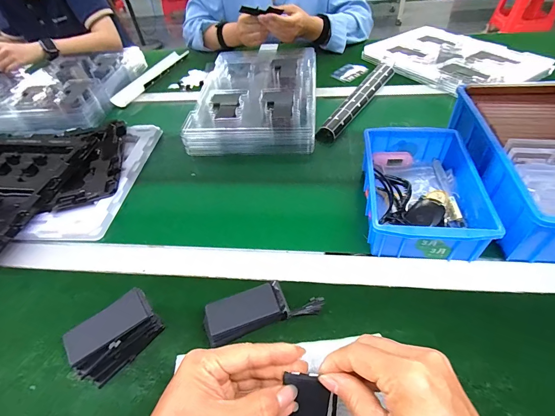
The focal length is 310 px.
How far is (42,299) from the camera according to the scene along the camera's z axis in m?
0.378

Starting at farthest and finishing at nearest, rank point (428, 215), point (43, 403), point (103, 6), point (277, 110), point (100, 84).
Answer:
point (103, 6), point (100, 84), point (277, 110), point (428, 215), point (43, 403)

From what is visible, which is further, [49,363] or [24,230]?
[24,230]

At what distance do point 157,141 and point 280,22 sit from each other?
406 mm

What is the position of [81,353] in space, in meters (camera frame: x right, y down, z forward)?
(-0.174, 0.129, 0.275)

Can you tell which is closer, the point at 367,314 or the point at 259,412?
the point at 259,412

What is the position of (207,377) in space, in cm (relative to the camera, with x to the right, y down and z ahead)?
(-4.9, 11.8, 21.6)

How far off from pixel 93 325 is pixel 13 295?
7.05 inches

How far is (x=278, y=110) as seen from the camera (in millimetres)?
566

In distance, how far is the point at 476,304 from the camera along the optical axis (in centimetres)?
33.4

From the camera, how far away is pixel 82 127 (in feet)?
2.058

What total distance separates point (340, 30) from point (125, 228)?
709 millimetres

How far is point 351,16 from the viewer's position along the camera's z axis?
83.3 cm

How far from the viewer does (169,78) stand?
0.812 meters

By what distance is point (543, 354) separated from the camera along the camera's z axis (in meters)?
0.296

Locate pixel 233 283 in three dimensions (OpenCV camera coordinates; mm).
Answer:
(-54, 92, 376)

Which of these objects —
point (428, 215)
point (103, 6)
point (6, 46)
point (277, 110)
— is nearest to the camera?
point (428, 215)

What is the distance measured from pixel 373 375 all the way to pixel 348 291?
0.542 feet

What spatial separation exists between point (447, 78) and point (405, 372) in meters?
0.674

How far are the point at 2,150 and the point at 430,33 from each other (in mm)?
1009

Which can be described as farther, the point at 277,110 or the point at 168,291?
the point at 277,110

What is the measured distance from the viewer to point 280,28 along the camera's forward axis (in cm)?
73.1

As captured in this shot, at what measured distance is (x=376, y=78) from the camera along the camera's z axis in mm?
669
